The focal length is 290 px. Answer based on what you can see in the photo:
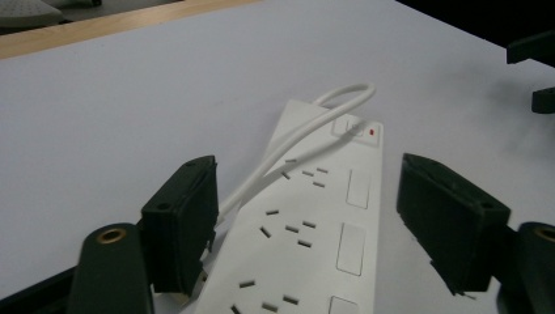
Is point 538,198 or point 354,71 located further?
point 354,71

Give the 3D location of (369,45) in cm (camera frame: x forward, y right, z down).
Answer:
(38.7, 12.6, -15.4)

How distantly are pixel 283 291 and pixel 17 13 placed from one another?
1.80 m

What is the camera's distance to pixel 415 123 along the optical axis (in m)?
0.28

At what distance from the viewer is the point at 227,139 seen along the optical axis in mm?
241

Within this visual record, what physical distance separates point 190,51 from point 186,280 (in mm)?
307

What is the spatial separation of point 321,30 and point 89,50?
28.9 cm

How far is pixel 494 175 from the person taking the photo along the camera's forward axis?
0.813 feet

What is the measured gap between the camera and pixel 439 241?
82mm

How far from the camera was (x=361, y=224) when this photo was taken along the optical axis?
0.17 m

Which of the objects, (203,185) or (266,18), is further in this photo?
(266,18)

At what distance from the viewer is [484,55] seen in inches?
15.96

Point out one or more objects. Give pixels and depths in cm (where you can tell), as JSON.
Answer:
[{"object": "cable", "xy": [305, 130]}, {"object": "strip", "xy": [314, 229], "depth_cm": 16.8}, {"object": "red switch light", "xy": [372, 132], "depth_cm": 22.8}]

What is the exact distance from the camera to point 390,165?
0.24 m

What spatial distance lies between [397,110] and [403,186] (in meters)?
0.22

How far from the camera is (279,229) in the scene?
16.6 centimetres

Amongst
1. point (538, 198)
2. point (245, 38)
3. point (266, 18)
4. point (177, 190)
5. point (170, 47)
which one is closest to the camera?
point (177, 190)

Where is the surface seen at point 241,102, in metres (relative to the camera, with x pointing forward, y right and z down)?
(0.275, -0.035, -0.053)
